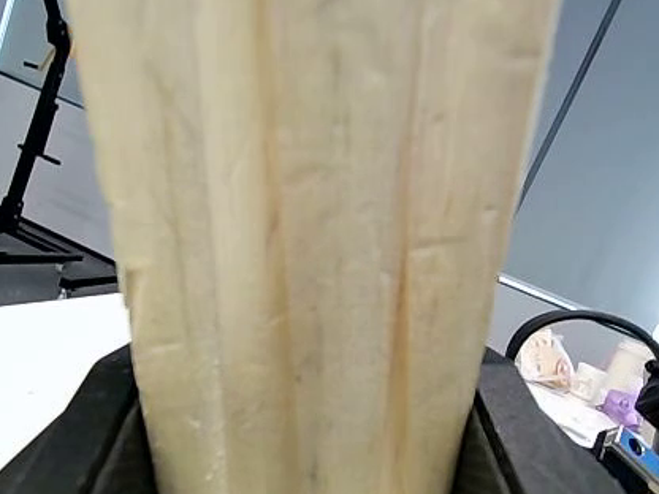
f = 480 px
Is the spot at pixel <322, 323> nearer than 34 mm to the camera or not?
no
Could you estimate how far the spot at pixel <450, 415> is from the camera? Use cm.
About 6.2 cm.
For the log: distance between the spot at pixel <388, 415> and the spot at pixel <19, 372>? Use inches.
My estimate is 15.4 in.
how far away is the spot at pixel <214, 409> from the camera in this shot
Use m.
Roughly 0.058 m from the viewpoint.
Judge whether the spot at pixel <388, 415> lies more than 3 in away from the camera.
no
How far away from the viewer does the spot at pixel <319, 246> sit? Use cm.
That's 5.4 cm.
